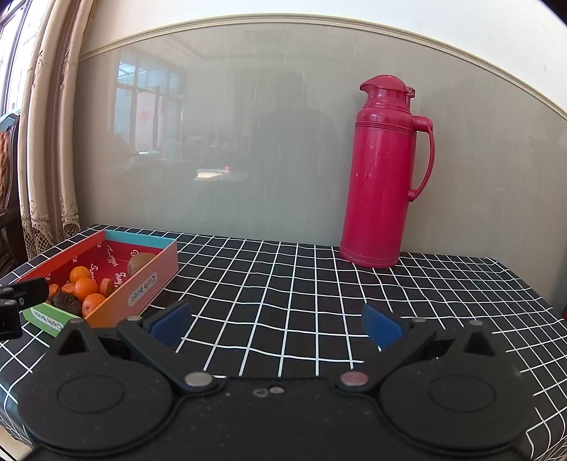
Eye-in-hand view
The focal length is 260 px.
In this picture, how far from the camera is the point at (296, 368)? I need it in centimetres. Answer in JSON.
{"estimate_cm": 25.1}
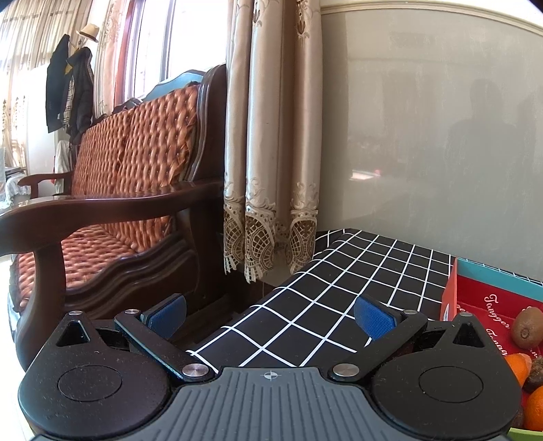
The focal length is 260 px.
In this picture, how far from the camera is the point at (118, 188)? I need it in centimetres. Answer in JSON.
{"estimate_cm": 82.9}
